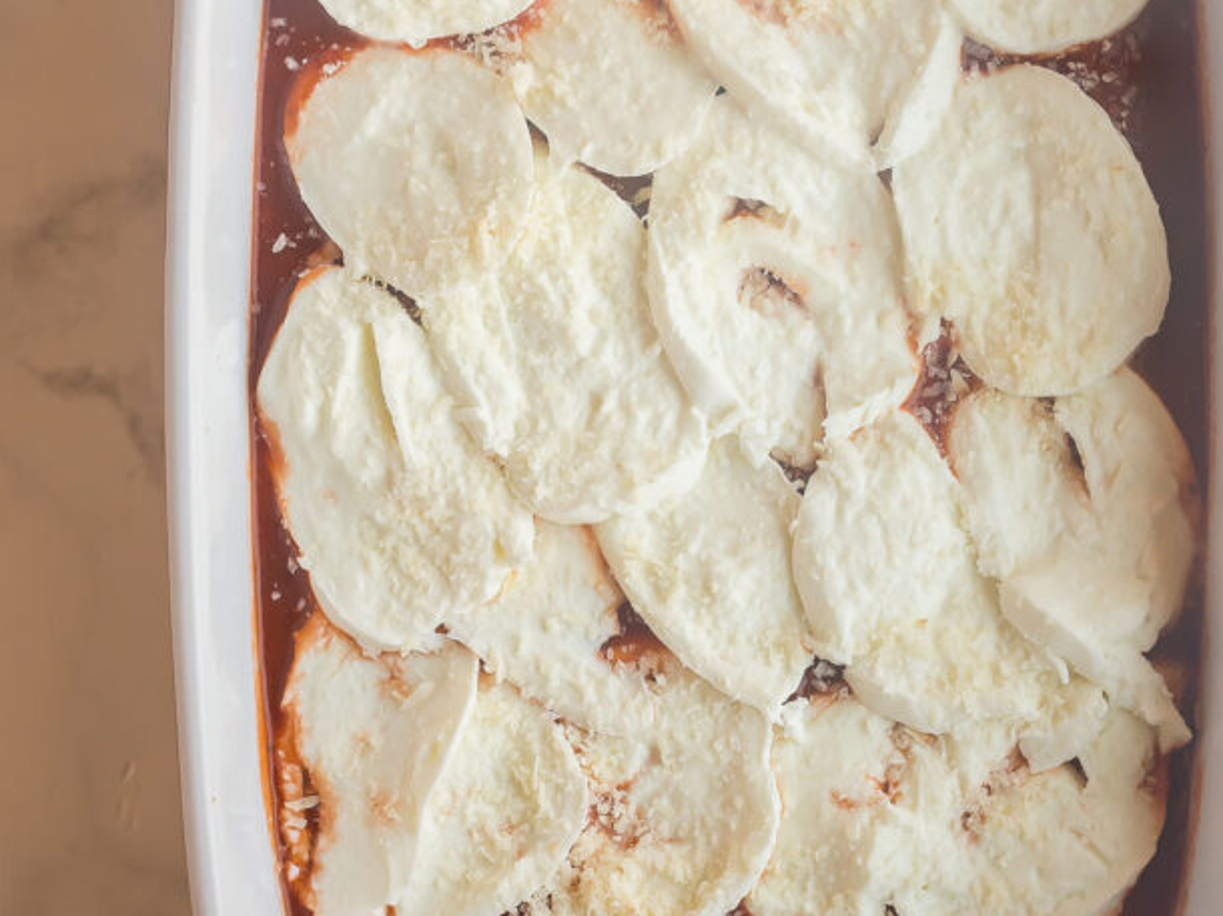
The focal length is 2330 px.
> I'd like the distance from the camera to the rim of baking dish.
Somewhere near 496 millimeters.
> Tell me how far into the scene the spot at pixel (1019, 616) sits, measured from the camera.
About 496 millimeters.
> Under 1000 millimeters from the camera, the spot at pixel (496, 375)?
yes
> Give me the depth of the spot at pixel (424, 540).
The spot at pixel (424, 540) sits about 505 millimeters away.
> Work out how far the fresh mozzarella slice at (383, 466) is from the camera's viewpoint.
Maybe 506 millimeters.
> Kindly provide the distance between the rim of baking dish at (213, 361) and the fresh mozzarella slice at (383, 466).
It's about 43 millimeters.
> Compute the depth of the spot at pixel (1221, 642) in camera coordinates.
It's roughly 488 millimeters from the lens.
